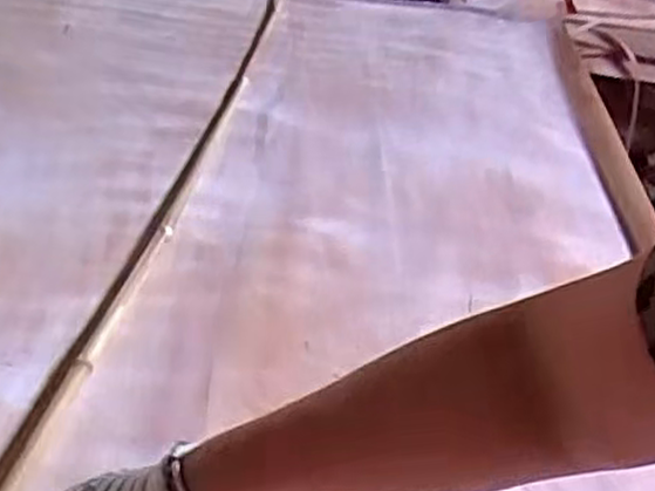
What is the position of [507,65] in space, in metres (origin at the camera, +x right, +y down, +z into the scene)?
(0.330, -0.330, 1.590)

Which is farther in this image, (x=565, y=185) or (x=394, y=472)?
(x=565, y=185)

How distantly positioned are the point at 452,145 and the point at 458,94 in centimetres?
25.0

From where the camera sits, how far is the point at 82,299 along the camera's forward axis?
0.82 meters

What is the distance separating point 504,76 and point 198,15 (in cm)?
56.8

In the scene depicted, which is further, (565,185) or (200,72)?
(200,72)

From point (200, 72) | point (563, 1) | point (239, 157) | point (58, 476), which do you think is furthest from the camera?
point (563, 1)

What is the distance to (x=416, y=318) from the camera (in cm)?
83.2

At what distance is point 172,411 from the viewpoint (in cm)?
70.7

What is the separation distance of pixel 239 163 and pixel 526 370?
0.75 metres

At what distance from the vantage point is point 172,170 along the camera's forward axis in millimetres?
1063

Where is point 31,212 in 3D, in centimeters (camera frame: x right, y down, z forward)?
(-30.9, -3.5, 93.2)

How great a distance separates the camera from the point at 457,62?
5.129 feet

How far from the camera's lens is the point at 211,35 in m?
1.53

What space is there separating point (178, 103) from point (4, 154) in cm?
28.1

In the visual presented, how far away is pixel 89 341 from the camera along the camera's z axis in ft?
2.48

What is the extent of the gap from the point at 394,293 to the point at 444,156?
357mm

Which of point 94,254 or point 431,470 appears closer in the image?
point 431,470

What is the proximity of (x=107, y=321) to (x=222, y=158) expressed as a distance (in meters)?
0.37

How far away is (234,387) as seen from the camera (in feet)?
2.44

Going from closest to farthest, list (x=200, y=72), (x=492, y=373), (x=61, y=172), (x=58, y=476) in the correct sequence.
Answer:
(x=492, y=373) < (x=58, y=476) < (x=61, y=172) < (x=200, y=72)

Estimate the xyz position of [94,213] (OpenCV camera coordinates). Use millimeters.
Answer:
(-249, -35, 951)

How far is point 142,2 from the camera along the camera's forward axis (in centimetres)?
163.6
